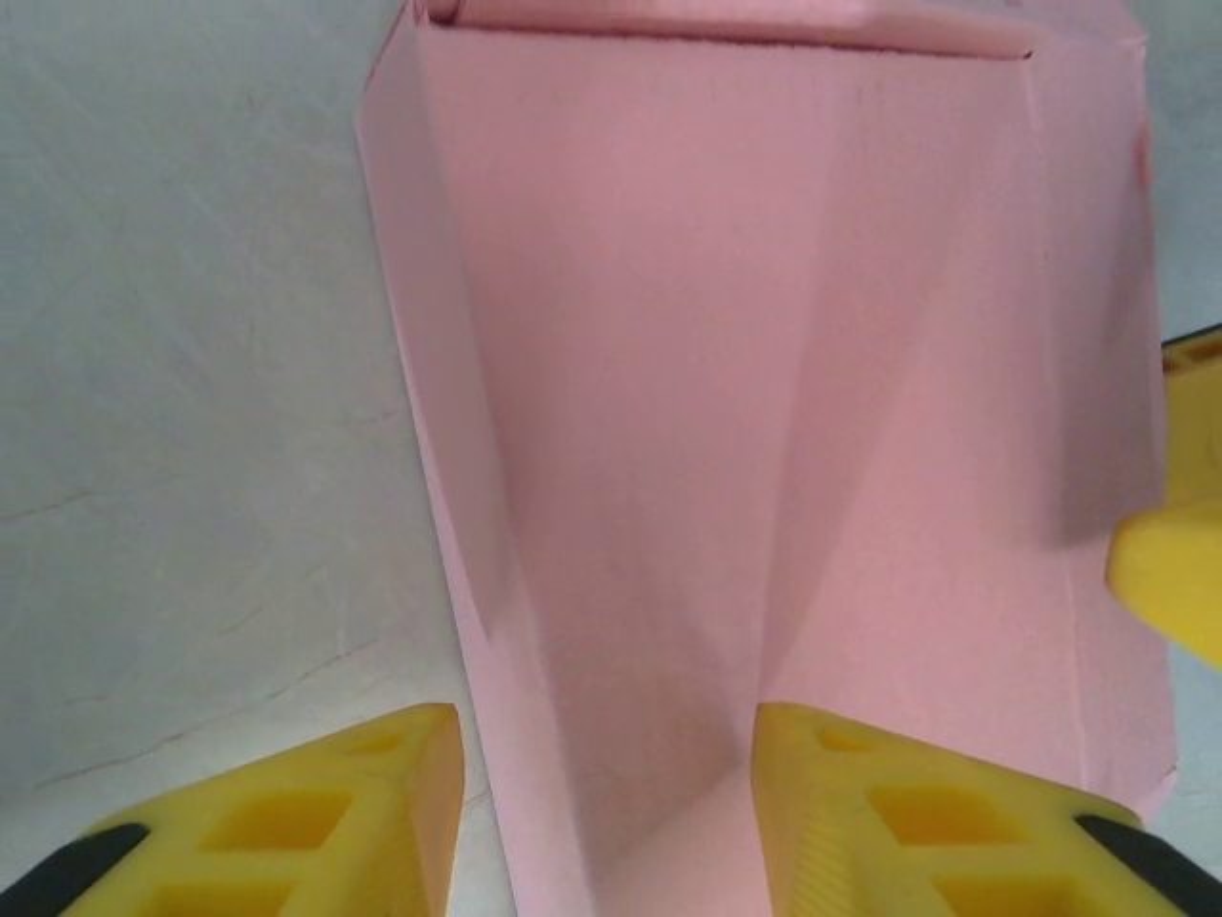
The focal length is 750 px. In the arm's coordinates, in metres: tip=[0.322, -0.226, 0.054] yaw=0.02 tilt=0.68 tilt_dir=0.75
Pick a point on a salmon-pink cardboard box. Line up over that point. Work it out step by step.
Salmon-pink cardboard box: pixel (778, 329)
Going straight down, the gripper lands at: (606, 744)
Offset right in the image ~ 0.023 m
Offset up in the image ~ 0.052 m
Image right, in the arm's axes = (cos(yaw), sin(yaw)) = (cos(0.02), sin(0.02)) = (1.000, 0.020)
Image up, in the arm's axes = (-sin(yaw), cos(yaw)) = (-0.020, 1.000)
Move = offset right * image right + offset up * image up = 0.023 * (1.000, 0.020) + 0.052 * (-0.020, 1.000) = (0.022, 0.052) m
Goal = tip + move = (0.322, -0.226) + (0.022, 0.052) = (0.344, -0.174) m
Length of the move = sqrt(0.022**2 + 0.052**2) = 0.056 m
Lined up to begin with (within 0.02 m)? 0.056 >= 0.02, so no
